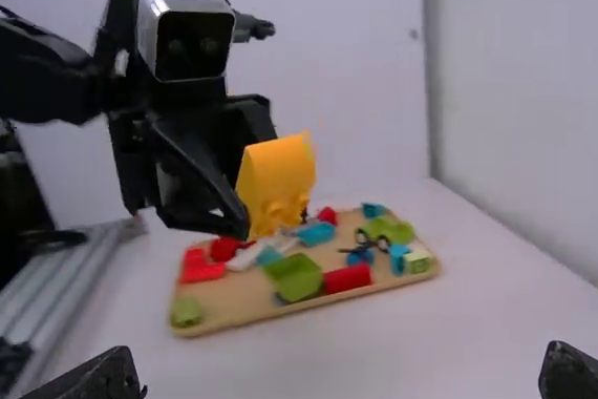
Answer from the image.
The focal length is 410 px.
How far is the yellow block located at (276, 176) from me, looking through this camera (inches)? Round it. The camera is 7 inches from the yellow block located at (276, 176).
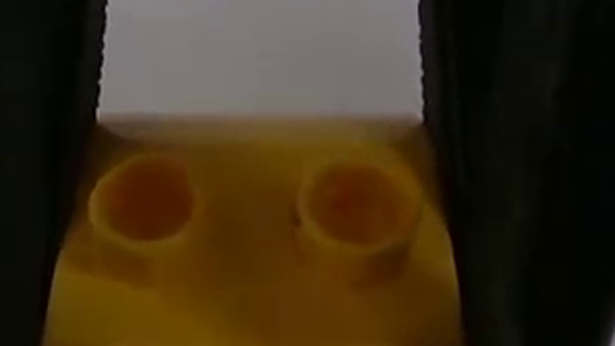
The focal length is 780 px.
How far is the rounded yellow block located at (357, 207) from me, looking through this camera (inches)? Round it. The camera is 3 inches from the rounded yellow block located at (357, 207).
